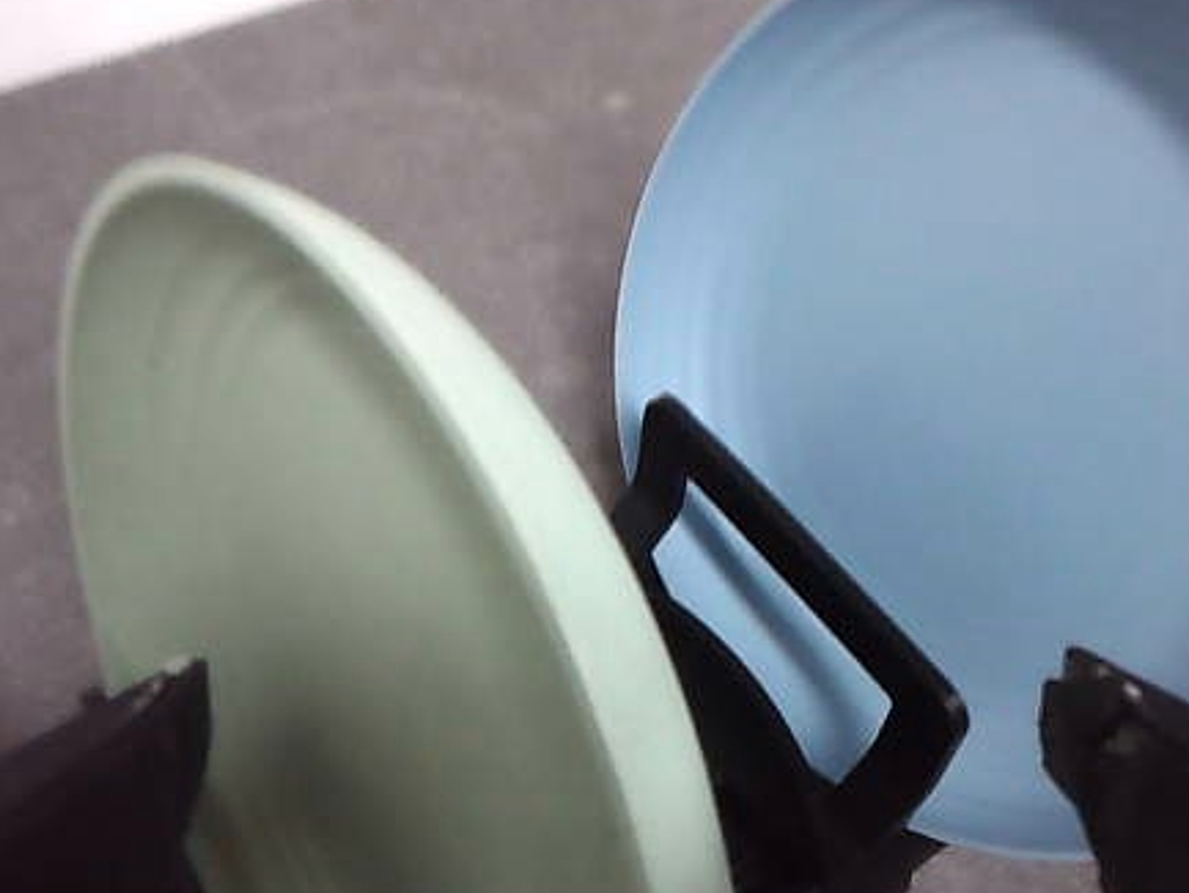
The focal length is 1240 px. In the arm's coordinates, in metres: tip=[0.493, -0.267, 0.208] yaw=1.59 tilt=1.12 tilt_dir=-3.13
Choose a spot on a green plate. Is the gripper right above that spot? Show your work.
Green plate: pixel (459, 855)
Spot straight below the gripper: (633, 745)
Gap right in the image: about -0.027 m
Gap up in the image: about 0.018 m (measured parallel to the ground, though from here the point appears below the landing spot)
Image right, in the arm's axes = (cos(yaw), sin(yaw)) = (cos(1.59), sin(1.59)) = (-0.019, 1.000)
Image up, in the arm's axes = (-sin(yaw), cos(yaw)) = (-1.000, -0.019)
Move = gap right * image right + gap up * image up = -0.027 * (-0.019, 1.000) + 0.018 * (-1.000, -0.019) = (-0.017, -0.027) m
Target = tip + move = (0.493, -0.267) + (-0.017, -0.027) = (0.476, -0.294) m
Length of the move = sqrt((-0.017)^2 + (-0.027)^2) = 0.032 m
Lined up (within 0.02 m)? 0.032 >= 0.02, so no
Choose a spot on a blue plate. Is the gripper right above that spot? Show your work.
Blue plate: pixel (1050, 256)
Spot straight below the gripper: (633, 745)
Gap right in the image: about 0.094 m
Gap up in the image: about 0.149 m
Image right, in the arm's axes = (cos(yaw), sin(yaw)) = (cos(1.59), sin(1.59)) = (-0.019, 1.000)
Image up, in the arm's axes = (-sin(yaw), cos(yaw)) = (-1.000, -0.019)
Move = gap right * image right + gap up * image up = 0.094 * (-0.019, 1.000) + 0.149 * (-1.000, -0.019) = (-0.151, 0.091) m
Target = tip + move = (0.493, -0.267) + (-0.151, 0.091) = (0.342, -0.176) m
Length of the move = sqrt((-0.151)^2 + 0.091^2) = 0.176 m
Lined up (within 0.02 m)? 0.176 >= 0.02, so no
